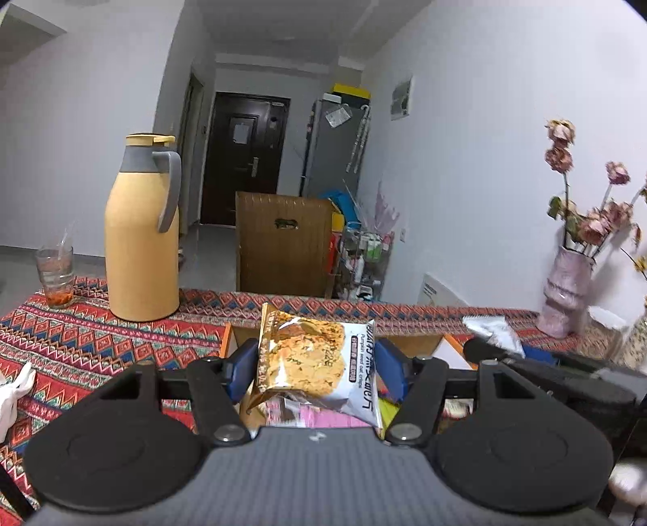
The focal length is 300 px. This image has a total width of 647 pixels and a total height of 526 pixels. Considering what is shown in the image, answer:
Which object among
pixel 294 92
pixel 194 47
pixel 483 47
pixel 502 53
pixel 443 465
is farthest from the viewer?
pixel 294 92

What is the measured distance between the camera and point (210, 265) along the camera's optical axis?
113.86 inches

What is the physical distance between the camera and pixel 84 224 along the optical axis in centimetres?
219.6

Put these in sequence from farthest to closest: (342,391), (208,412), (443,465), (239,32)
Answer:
(239,32) → (342,391) → (208,412) → (443,465)

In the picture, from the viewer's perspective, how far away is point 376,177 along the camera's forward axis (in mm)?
2519

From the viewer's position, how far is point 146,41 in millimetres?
1761

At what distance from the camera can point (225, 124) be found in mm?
4129

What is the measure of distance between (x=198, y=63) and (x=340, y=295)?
10.287 feet

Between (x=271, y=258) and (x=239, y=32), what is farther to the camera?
(x=239, y=32)

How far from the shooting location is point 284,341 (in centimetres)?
13.4

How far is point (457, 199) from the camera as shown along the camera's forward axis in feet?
4.56

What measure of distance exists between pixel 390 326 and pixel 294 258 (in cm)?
64.0

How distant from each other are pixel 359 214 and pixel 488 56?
6.477 feet

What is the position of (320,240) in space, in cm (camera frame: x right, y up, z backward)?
(0.7, 12.1, -120.4)

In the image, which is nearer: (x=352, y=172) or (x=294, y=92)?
(x=352, y=172)

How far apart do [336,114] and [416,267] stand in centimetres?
188.1

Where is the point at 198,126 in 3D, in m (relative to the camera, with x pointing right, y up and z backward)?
(-1.646, 1.969, -3.571)

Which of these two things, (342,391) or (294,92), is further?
(294,92)

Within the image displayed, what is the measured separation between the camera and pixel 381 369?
0.13m

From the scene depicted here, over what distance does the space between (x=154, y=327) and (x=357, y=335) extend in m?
0.43

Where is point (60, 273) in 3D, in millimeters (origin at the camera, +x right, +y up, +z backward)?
(-469, -6, -399)

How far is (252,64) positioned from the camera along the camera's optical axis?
3.62 m

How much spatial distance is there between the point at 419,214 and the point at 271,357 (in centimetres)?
179.9
